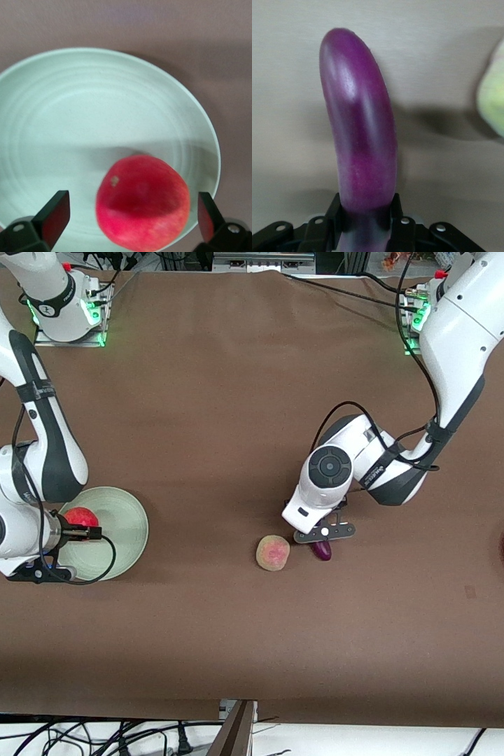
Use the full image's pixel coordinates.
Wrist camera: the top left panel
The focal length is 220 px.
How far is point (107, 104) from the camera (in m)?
0.200
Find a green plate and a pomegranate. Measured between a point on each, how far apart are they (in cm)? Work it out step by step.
Green plate: at (52, 127), depth ~ 20.6 cm
Pomegranate: at (142, 201), depth ~ 15.0 cm
Gap in the image plane ~ 10.0 cm
Depth gap = 20.6 - 15.0 = 5.6 cm
Straight-line distance = sqrt(gap in the image plane**2 + depth gap**2) = sqrt(10.0**2 + 5.6**2) = 11.5 cm
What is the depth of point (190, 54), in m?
0.191
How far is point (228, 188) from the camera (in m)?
0.241
